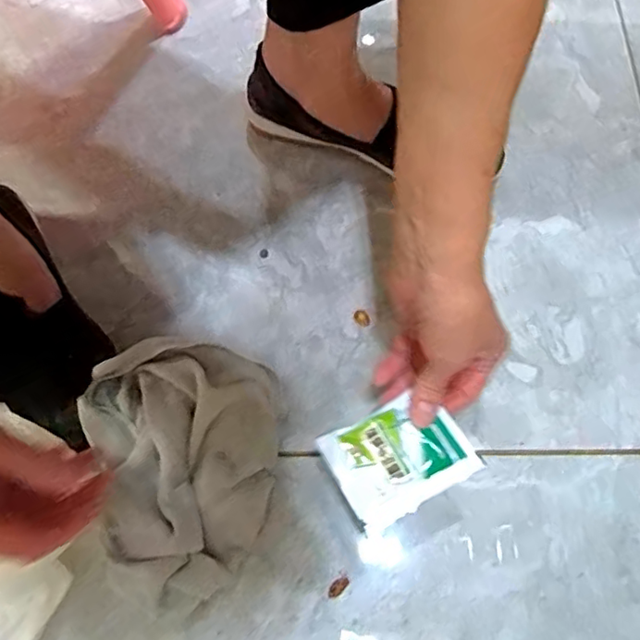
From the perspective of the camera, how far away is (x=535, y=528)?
0.429 metres

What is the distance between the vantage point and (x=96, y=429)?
0.432 meters

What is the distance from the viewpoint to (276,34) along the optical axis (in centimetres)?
46.4

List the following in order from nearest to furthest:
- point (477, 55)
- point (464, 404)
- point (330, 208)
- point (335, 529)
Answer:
point (477, 55), point (464, 404), point (335, 529), point (330, 208)

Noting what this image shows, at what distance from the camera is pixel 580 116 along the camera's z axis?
562mm

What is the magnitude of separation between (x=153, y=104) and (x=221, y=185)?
0.405 ft

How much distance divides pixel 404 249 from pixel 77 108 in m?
0.423

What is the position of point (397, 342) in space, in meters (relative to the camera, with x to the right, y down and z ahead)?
(0.057, 0.017, 0.419)

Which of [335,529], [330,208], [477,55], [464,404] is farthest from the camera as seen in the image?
[330,208]

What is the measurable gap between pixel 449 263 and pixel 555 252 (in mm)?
222

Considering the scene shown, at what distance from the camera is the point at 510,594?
41.2cm

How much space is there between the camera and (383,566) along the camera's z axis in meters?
0.422

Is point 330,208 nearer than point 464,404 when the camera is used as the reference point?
No

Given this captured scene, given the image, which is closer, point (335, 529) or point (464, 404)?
point (464, 404)

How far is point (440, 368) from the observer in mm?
364

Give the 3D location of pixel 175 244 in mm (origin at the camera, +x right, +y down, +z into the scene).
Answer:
(-134, -70, 528)

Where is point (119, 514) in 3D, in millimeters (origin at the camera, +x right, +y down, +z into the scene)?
(-142, 138, 405)

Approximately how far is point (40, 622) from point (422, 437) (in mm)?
273

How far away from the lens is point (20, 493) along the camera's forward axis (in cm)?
29.7

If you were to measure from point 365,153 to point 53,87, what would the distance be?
0.346 meters

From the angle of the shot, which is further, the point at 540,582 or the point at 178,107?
the point at 178,107

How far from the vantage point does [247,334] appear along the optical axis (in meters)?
0.492

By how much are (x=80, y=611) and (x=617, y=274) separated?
51.1 cm
